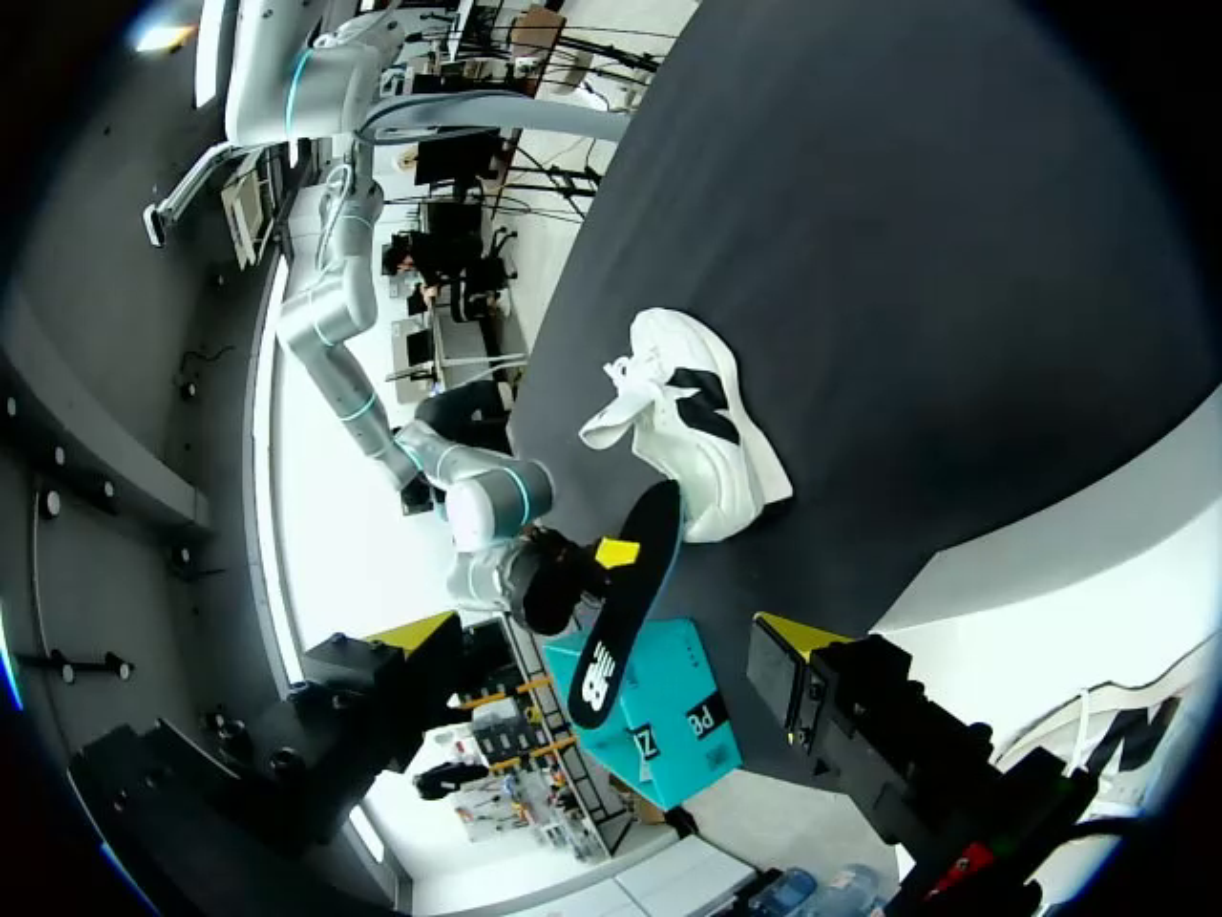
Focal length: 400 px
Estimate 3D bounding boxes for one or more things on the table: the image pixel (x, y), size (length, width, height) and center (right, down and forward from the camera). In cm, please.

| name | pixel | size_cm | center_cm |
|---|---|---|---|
| white sneaker | [678, 386] | [26.8, 8.4, 14.1] | [7.2, -5.0, 41.3] |

